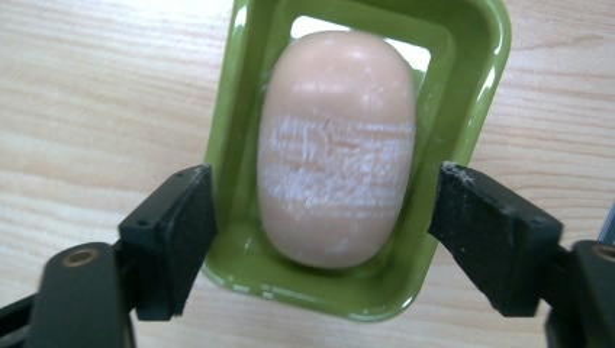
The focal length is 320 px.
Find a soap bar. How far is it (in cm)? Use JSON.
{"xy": [335, 134], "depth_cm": 9.2}
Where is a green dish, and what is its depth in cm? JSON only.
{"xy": [453, 32], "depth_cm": 11.8}
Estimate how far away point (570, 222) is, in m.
0.150
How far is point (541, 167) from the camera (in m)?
0.146
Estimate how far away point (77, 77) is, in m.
0.145
